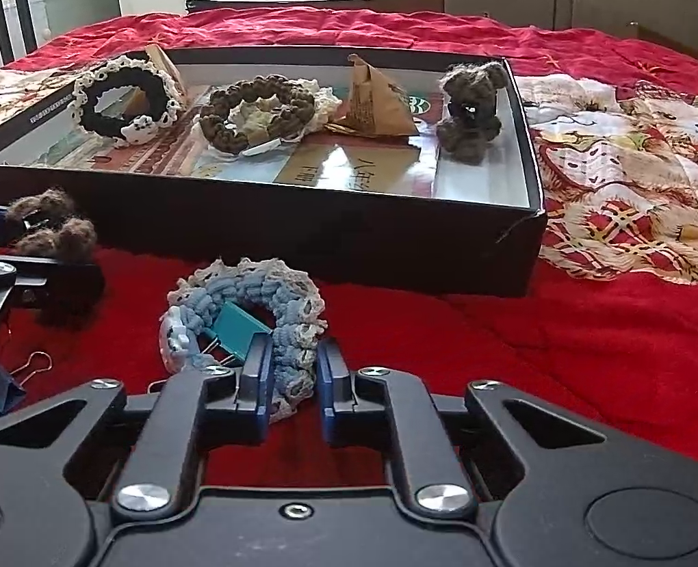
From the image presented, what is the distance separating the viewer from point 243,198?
19.5cm

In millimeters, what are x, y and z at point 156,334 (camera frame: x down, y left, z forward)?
(21, 73, 186)

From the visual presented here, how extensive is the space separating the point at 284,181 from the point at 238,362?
5.50 inches

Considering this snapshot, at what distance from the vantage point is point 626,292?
0.651 feet

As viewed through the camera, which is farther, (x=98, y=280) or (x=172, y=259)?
(x=172, y=259)

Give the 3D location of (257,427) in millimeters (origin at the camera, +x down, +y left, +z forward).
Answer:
(28, 17, 94)

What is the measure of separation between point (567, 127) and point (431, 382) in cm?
24.7

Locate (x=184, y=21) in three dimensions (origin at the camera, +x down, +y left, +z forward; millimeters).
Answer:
(-366, 227, 621)

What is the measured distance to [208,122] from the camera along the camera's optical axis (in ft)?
0.913

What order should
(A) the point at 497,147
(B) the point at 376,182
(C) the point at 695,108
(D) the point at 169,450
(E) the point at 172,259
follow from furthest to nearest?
(C) the point at 695,108 > (A) the point at 497,147 > (B) the point at 376,182 > (E) the point at 172,259 > (D) the point at 169,450

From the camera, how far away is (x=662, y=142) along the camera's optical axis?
315 millimetres

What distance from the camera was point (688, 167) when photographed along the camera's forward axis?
287mm

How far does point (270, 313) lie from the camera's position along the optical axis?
6.40 inches

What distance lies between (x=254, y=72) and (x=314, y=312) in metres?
0.292

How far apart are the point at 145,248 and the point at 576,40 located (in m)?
0.559

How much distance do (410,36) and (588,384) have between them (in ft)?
1.575

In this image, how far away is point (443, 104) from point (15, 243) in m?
0.284

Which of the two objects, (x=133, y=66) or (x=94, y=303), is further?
(x=133, y=66)

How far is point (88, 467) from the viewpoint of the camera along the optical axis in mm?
65

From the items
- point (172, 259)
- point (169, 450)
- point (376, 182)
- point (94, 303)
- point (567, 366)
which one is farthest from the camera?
point (376, 182)

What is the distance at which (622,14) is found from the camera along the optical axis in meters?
1.142

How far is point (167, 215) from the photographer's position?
0.688 ft

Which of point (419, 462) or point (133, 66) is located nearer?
point (419, 462)
